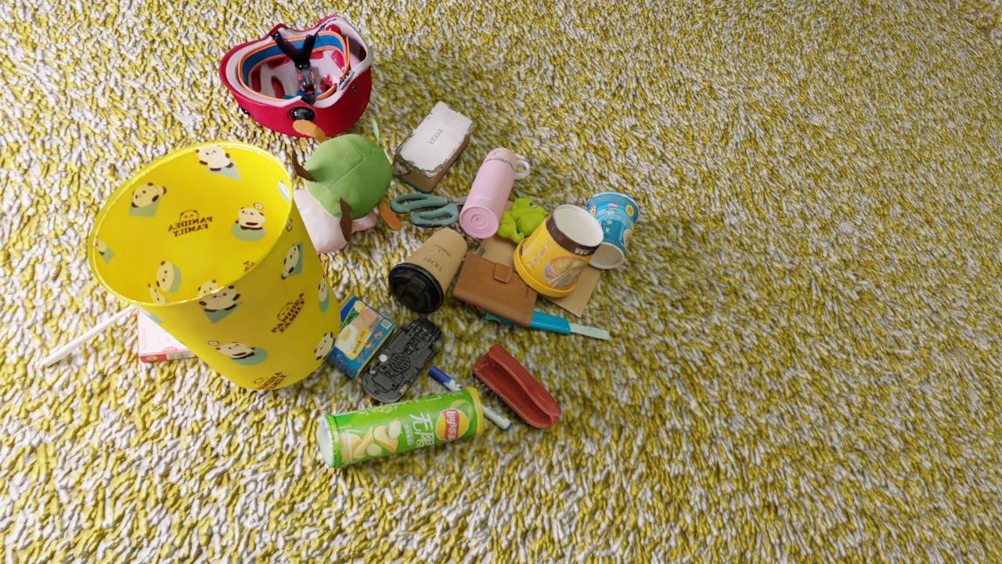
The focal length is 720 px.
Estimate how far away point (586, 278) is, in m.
1.234
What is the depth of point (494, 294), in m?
1.135
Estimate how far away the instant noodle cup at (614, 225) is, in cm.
125.1
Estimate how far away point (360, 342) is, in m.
1.004
